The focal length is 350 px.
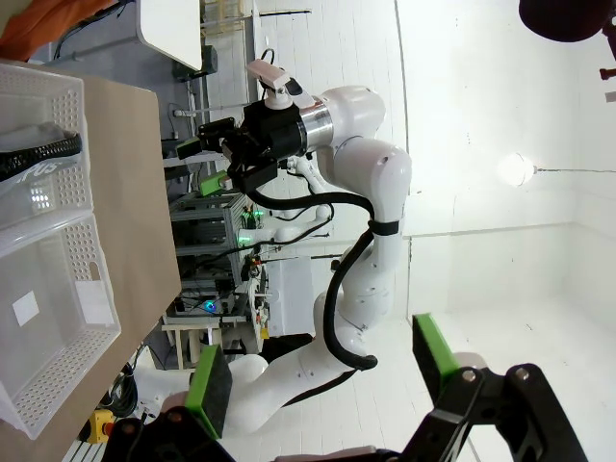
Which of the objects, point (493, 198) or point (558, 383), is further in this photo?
point (493, 198)

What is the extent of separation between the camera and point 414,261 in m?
4.063

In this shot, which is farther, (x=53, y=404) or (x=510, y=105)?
(x=510, y=105)

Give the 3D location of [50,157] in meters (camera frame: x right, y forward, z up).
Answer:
(-0.336, 0.376, 0.109)

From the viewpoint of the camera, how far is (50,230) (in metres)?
0.400

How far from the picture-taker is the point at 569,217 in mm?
3734

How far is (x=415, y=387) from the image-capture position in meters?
2.909

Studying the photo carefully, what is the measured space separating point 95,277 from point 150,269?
0.315 metres

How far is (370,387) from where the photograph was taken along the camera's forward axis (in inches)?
118.52

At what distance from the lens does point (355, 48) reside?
340.7cm

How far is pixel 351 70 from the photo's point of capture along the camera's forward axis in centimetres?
348.9

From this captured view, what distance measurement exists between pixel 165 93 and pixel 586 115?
488.2cm

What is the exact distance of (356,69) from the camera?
3.482 metres

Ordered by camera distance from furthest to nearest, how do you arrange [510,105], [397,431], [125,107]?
[510,105] → [397,431] → [125,107]

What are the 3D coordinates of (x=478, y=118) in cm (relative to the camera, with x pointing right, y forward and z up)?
(205.9, 352.1, 138.5)

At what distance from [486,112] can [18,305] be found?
4321mm

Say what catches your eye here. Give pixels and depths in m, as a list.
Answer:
- baskets (53, 318): 0.487 m

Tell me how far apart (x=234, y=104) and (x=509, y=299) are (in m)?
4.281
